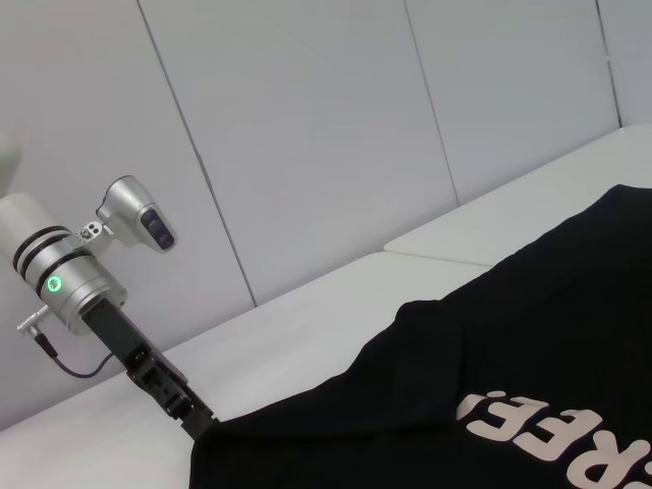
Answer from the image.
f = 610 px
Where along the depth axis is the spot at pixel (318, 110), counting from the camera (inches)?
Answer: 35.5 in
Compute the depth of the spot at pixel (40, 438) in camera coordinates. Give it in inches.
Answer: 26.7 in
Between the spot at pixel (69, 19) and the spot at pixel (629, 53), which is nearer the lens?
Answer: The spot at pixel (69, 19)
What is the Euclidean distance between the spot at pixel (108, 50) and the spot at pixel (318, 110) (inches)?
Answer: 11.5 in
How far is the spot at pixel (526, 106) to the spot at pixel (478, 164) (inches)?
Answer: 5.6 in
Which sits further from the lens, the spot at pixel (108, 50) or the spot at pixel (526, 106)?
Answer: The spot at pixel (526, 106)
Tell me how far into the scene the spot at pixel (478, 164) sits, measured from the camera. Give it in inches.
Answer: 41.4 in
